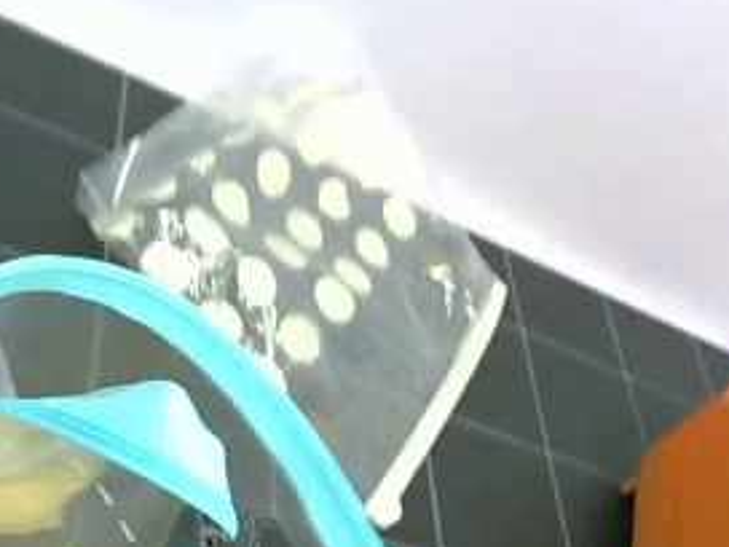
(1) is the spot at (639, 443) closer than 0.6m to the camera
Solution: no
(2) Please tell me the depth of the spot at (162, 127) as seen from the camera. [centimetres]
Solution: 57.8cm
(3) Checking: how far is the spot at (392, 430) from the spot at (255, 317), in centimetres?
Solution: 10.4cm
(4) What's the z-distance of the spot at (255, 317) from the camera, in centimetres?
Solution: 59.2cm
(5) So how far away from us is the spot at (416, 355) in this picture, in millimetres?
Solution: 666mm
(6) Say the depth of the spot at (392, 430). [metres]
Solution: 0.611m
